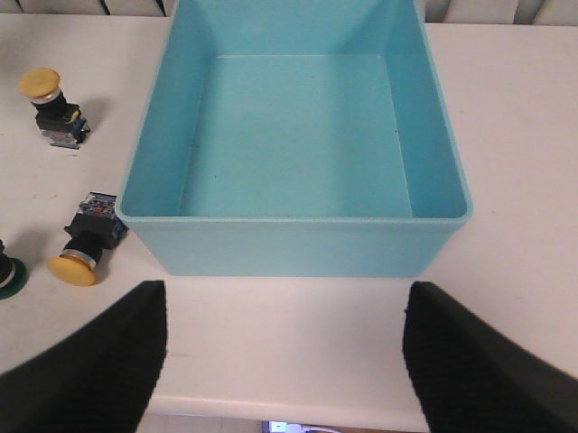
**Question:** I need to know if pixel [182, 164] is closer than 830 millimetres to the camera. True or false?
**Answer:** True.

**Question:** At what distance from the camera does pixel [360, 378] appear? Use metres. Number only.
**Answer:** 0.325

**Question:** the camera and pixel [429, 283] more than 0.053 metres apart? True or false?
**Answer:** True.

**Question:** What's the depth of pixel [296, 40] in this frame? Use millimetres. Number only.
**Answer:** 522

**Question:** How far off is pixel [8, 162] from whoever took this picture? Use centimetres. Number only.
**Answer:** 46.0

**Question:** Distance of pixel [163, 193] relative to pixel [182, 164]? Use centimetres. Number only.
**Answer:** 5.9

